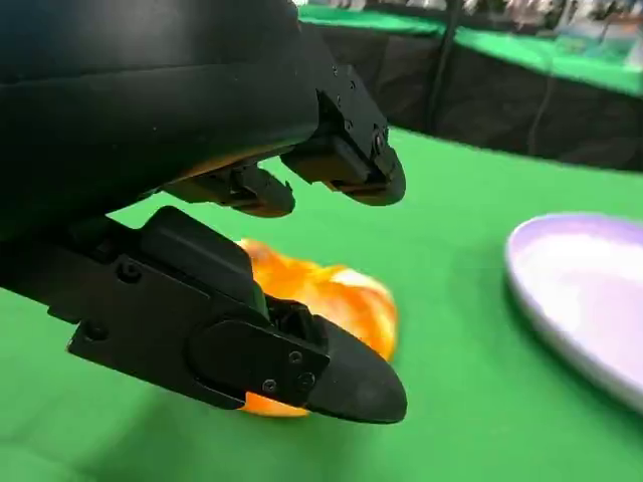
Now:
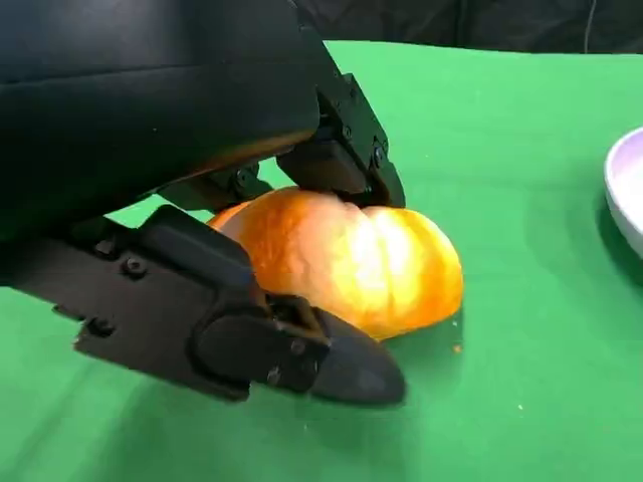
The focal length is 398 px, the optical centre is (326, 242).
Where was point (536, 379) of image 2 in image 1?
[433, 389]
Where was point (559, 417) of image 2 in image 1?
[445, 417]
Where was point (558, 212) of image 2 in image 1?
[472, 272]
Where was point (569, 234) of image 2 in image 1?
[478, 289]
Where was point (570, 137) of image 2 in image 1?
[493, 217]
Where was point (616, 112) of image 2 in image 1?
[531, 204]
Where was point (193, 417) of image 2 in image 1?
[156, 394]
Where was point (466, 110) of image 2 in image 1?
[416, 186]
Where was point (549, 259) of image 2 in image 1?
[459, 306]
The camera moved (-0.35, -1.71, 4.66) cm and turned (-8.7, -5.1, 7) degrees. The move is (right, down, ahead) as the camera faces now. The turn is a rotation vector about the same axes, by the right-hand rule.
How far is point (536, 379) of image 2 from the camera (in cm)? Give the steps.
Same point in image 1: (433, 389)
Lens distortion: small
Corrected for the turn = (433, 389) rotated by (8.7, 5.1, -7) degrees = (480, 311)
Shift in y = 311 - 379 = -68 px
Pixels from centre = 311 - 242 = 69 px
Depth = (focal length * move down - pixels from centre * move ahead) / shift = (398 * (-1.71) - 69 * 4.66) / (-68) = (-680.58 - 321.54) / (-68) = -1002.12 / (-68) = 14.7 cm
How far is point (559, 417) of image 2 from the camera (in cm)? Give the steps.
Same point in image 1: (445, 417)
Lens distortion: small
Corrected for the turn = (445, 417) rotated by (8.7, 5.1, -7) degrees = (494, 336)
Shift in y = 336 - 417 = -81 px
Pixels from centre = 336 - 242 = 94 px
Depth = (focal length * move down - pixels from centre * move ahead) / shift = (398 * (-1.71) - 94 * 4.66) / (-81) = (-680.58 - 438.04) / (-81) = -1118.62 / (-81) = 13.8 cm
